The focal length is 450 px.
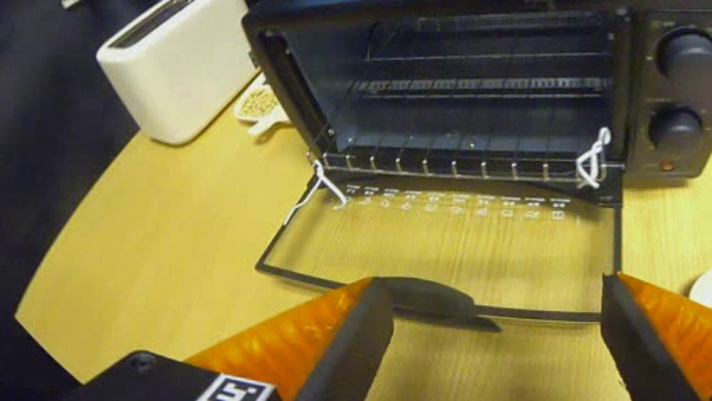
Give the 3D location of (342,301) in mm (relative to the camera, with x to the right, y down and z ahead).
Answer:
(-6, 36, 141)

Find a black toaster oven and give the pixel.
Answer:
[508, 46]

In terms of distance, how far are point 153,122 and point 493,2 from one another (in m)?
0.480

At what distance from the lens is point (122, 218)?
56.2cm

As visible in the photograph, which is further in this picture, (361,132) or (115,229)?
(115,229)

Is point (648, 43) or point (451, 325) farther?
point (451, 325)

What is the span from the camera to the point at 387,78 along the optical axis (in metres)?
0.444

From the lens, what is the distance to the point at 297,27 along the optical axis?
294mm

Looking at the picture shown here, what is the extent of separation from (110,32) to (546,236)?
0.947 meters

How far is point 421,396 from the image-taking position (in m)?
0.293

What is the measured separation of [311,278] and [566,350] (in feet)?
0.673

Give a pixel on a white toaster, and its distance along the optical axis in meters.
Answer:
(178, 57), 0.515 meters

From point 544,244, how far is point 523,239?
0.69 inches

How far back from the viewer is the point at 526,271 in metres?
0.318

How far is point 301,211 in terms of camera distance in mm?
447

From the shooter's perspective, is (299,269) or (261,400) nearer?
(261,400)

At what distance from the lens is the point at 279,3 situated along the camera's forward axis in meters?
0.303

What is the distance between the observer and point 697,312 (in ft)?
0.312

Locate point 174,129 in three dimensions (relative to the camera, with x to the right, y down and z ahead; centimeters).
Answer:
(-24.7, -9.1, 56.8)
